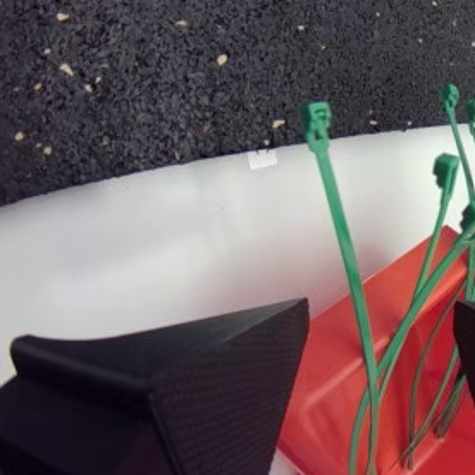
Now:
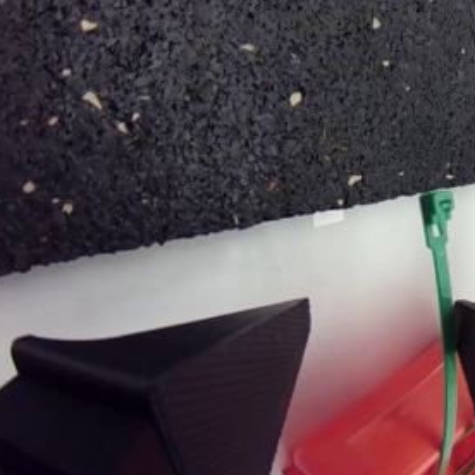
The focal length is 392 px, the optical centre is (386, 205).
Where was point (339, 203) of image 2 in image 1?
[266, 144]
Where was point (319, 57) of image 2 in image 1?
[240, 26]
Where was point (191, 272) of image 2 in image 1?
[146, 206]
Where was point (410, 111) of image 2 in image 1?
[327, 65]
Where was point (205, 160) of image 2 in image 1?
[151, 110]
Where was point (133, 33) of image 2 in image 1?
[95, 19]
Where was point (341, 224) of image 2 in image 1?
[275, 166]
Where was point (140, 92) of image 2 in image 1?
[101, 61]
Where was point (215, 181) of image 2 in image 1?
[160, 126]
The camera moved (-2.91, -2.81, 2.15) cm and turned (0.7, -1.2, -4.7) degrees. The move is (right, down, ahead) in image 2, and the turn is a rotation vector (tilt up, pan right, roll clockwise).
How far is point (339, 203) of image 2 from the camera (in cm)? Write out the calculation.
In image 1: (266, 144)
Lens distortion: too large to triangulate
Depth by eye ≈ 14.1 cm
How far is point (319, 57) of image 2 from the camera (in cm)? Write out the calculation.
In image 1: (240, 26)
Lens distortion: too large to triangulate
Depth by eye ≈ 12.5 cm
